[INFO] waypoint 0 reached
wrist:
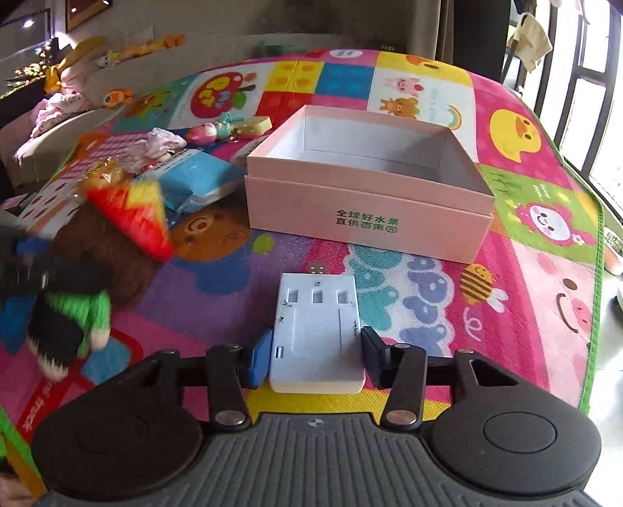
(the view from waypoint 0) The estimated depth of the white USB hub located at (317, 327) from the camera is 0.132 metres.
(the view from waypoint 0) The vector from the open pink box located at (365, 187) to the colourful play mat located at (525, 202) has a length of 0.291 metres.
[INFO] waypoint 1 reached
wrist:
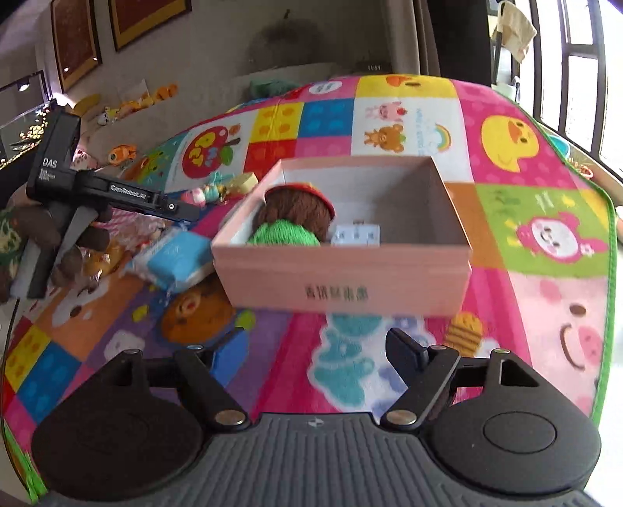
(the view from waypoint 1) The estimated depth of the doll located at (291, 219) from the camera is 0.271 metres.
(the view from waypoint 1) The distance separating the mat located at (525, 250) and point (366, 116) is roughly 0.349 metres.
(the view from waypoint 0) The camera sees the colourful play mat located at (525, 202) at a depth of 0.329 metres.
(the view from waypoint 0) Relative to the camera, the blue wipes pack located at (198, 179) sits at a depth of 0.247 metres.
